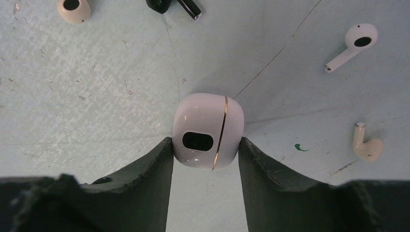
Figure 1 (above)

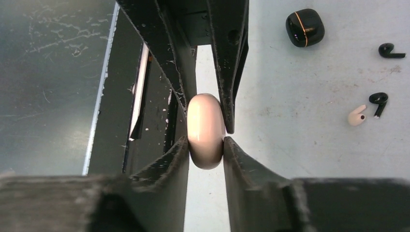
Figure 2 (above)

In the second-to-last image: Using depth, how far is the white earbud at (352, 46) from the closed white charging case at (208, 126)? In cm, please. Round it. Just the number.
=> 10
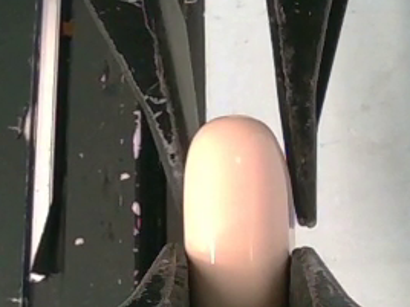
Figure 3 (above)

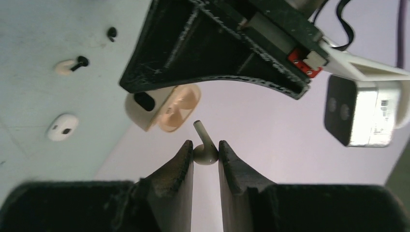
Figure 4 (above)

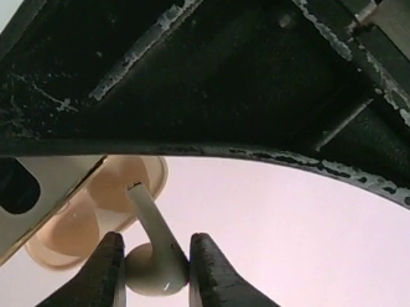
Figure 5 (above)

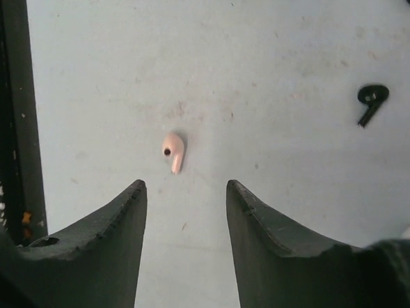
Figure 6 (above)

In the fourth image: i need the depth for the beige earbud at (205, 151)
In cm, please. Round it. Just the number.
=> 13
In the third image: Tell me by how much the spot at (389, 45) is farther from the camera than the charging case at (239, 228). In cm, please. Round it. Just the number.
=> 17
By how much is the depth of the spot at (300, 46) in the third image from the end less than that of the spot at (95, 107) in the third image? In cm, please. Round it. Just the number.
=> 23
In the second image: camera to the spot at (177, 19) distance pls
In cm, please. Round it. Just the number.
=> 14
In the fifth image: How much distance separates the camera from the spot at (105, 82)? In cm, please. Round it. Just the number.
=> 11
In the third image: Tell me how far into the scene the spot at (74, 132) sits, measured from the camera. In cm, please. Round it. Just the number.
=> 34
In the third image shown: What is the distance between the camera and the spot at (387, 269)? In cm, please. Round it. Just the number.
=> 27
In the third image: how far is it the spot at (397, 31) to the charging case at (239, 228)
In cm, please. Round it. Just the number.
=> 20
